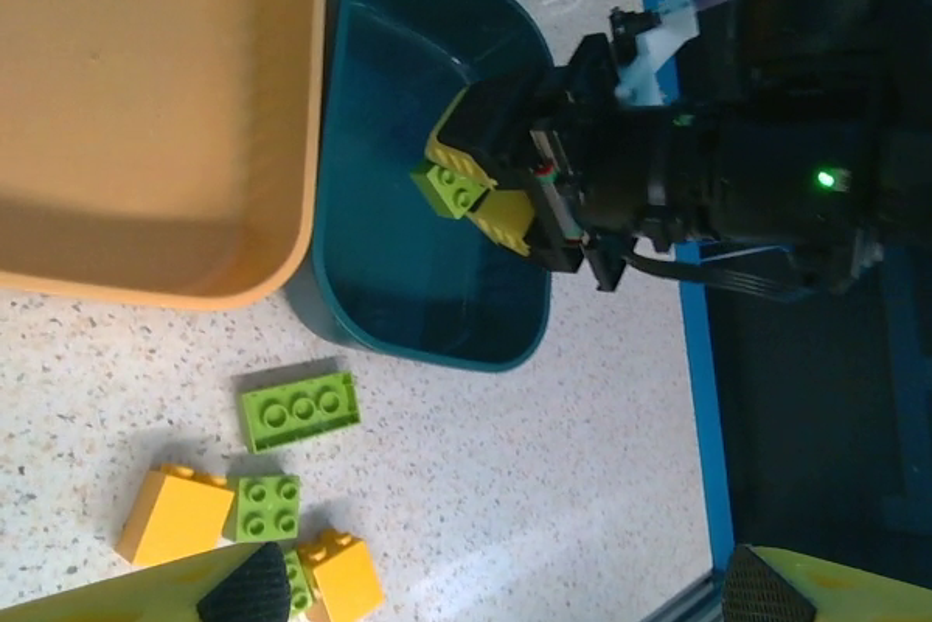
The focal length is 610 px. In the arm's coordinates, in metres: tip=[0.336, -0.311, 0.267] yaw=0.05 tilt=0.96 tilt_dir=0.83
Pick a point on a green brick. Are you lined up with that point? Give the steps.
Green brick: pixel (281, 415)
Spot straight below the gripper: (107, 483)
Error right in the image ~ 0.076 m
Error up in the image ~ 0.033 m
Image right, in the arm's axes = (cos(yaw), sin(yaw)) = (cos(0.05), sin(0.05)) = (0.999, 0.050)
Image up, in the arm's axes = (-sin(yaw), cos(yaw)) = (-0.050, 0.999)
Move = error right * image right + error up * image up = 0.076 * (0.999, 0.050) + 0.033 * (-0.050, 0.999) = (0.074, 0.037) m
Target = tip + move = (0.336, -0.311) + (0.074, 0.037) = (0.410, -0.274) m
Distance to move = sqrt(0.074**2 + 0.037**2) = 0.083 m
Lined up (within 0.02 m)? 0.083 >= 0.02, so no
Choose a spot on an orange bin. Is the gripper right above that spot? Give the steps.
Orange bin: pixel (160, 104)
Spot straight below the gripper: (107, 483)
Error right in the image ~ 0.006 m
Error up in the image ~ 0.183 m
Image right, in the arm's axes = (cos(yaw), sin(yaw)) = (cos(0.05), sin(0.05)) = (0.999, 0.050)
Image up, in the arm's axes = (-sin(yaw), cos(yaw)) = (-0.050, 0.999)
Move = error right * image right + error up * image up = 0.006 * (0.999, 0.050) + 0.183 * (-0.050, 0.999) = (-0.003, 0.183) m
Target = tip + move = (0.336, -0.311) + (-0.003, 0.183) = (0.333, -0.128) m
Distance to move = sqrt((-0.003)**2 + 0.183**2) = 0.183 m
Lined up (within 0.02 m)? 0.183 >= 0.02, so no
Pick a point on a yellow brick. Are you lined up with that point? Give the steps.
Yellow brick: pixel (180, 509)
Spot straight below the gripper: (107, 483)
Error right in the image ~ 0.023 m
Error up in the image ~ -0.010 m
Image right, in the arm's axes = (cos(yaw), sin(yaw)) = (cos(0.05), sin(0.05)) = (0.999, 0.050)
Image up, in the arm's axes = (-sin(yaw), cos(yaw)) = (-0.050, 0.999)
Move = error right * image right + error up * image up = 0.023 * (0.999, 0.050) + (-0.010) * (-0.050, 0.999) = (0.023, -0.009) m
Target = tip + move = (0.336, -0.311) + (0.023, -0.009) = (0.359, -0.320) m
Distance to move = sqrt(0.023**2 + (-0.009)**2) = 0.025 m
Lined up (within 0.02 m)? 0.025 >= 0.02, so no
